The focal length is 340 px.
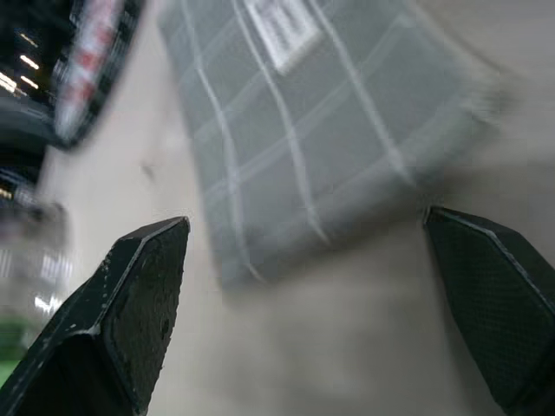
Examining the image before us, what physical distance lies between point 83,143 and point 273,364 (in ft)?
1.282

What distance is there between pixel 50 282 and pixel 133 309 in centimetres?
33.7

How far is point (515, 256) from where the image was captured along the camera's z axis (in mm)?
66

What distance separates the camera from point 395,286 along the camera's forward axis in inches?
3.85

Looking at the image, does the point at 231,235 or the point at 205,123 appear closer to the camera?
the point at 231,235

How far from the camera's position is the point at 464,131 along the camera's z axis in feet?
0.289

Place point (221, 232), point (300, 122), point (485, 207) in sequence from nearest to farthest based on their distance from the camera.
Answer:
point (485, 207)
point (300, 122)
point (221, 232)

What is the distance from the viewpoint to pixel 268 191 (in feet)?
0.451

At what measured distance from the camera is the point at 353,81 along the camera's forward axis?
11.6 cm

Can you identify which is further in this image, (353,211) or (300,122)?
(300,122)

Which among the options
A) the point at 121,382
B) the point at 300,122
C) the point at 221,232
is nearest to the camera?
the point at 121,382

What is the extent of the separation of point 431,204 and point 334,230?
0.031m

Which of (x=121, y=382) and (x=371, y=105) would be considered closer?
(x=121, y=382)

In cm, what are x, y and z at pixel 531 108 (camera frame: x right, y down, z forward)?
(6.1, -2.5, 8.2)

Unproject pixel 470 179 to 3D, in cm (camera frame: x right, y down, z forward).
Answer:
(5.0, -0.8, 8.8)

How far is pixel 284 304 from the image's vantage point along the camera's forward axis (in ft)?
0.408

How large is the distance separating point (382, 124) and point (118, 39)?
353 millimetres

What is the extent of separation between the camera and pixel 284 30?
151 millimetres

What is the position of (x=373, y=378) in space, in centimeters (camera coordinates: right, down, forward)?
(2.7, 4.8, 9.6)

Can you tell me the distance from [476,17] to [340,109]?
45 millimetres

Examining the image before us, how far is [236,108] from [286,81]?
36 mm

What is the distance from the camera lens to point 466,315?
0.256ft

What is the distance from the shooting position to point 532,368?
0.061 meters
